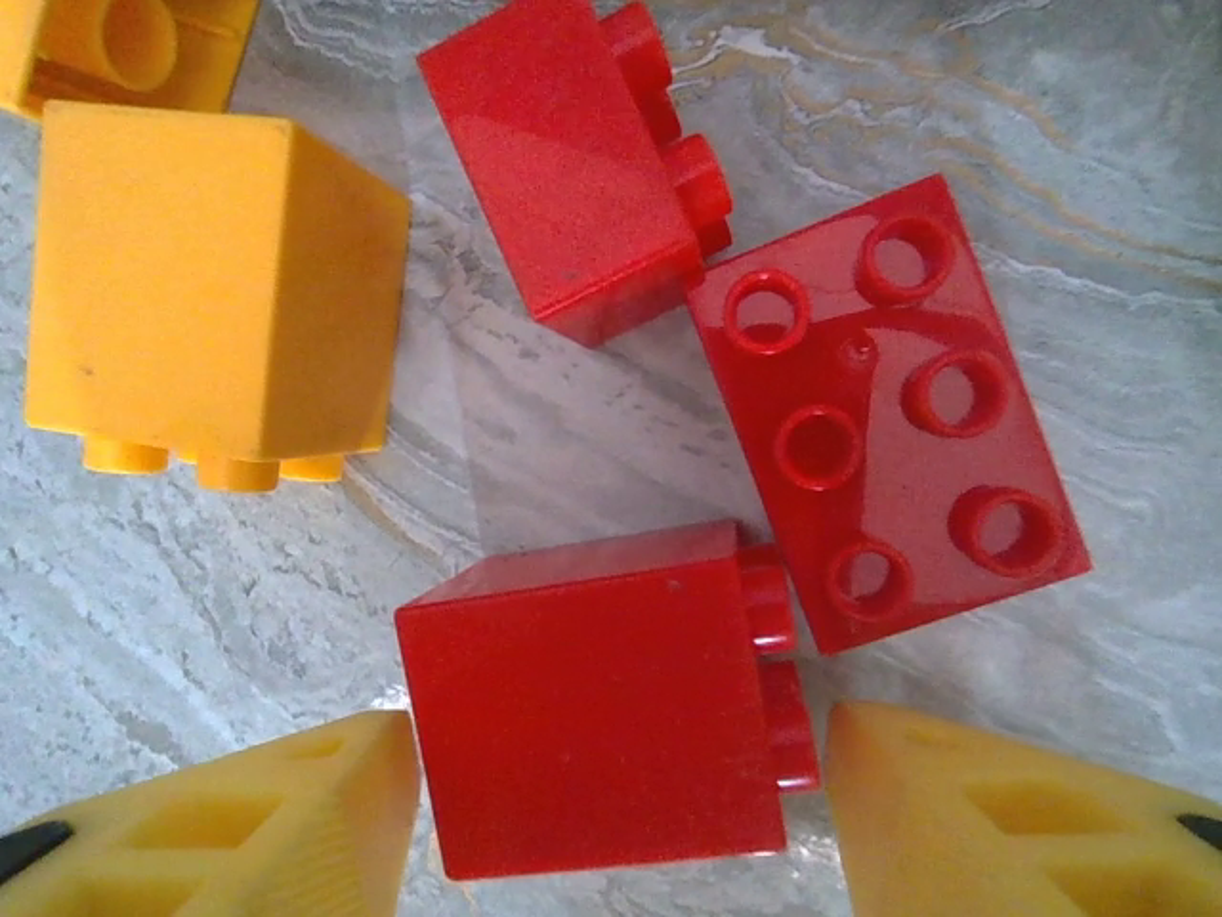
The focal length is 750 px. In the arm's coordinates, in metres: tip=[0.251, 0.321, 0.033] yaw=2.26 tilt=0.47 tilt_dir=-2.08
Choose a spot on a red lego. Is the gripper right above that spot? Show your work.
Red lego: at (602, 698)
Spot straight below the gripper: (622, 741)
Gap right in the picture ≈ 0.000 m
Gap up in the picture ≈ 0.010 m
Picture right, in the arm's axes = (cos(yaw), sin(yaw)) = (cos(2.26), sin(2.26)) = (-0.636, 0.772)
Picture up, in the arm's axes = (-sin(yaw), cos(yaw)) = (-0.772, -0.636)
Move = gap right × picture right + gap up × picture up = 0.000 × (-0.636, 0.772) + 0.010 × (-0.772, -0.636) = (-0.008, -0.006) m
Goal = tip + move = (0.251, 0.321) + (-0.008, -0.006) = (0.243, 0.315) m
Length of the move = √((-0.008)² + (-0.006)²) = 0.010 m
Lined up (within 0.02 m)? 0.010 < 0.02, so yes
